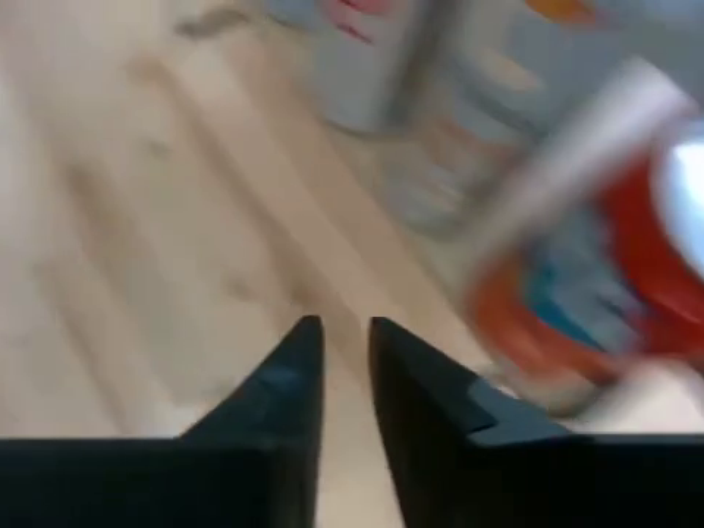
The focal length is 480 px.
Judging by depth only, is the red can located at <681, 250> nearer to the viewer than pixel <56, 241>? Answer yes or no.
Yes
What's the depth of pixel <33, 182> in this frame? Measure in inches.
It's roughly 14.5 in from the lens.
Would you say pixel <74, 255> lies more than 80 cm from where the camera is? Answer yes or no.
No
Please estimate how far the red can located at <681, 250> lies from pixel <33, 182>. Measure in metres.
My estimate is 0.425 m.
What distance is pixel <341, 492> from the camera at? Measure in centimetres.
I'd estimate 33.7 cm.
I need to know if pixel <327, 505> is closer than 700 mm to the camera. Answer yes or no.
Yes
